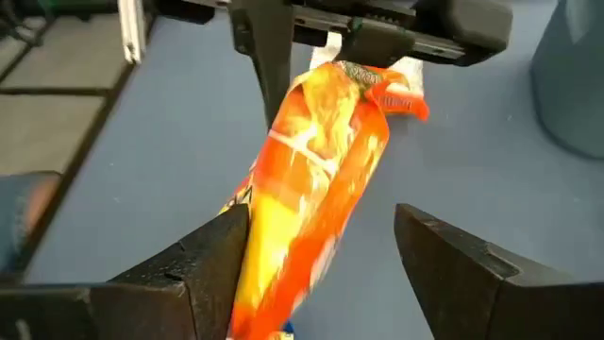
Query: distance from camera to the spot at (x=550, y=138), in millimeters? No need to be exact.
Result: 281 millimetres
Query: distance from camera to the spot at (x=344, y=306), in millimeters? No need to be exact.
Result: 223 millimetres
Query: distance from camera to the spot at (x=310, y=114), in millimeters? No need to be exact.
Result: 111 millimetres
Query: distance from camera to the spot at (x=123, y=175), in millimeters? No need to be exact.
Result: 302 millimetres
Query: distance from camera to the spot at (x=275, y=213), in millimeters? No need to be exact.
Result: 99 millimetres
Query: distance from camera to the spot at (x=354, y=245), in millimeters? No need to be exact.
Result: 245 millimetres
